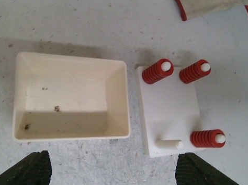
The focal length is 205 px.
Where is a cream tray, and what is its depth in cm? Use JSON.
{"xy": [122, 96], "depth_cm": 29.2}
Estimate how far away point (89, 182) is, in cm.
31.1
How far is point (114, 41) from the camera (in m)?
0.38
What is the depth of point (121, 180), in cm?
32.8
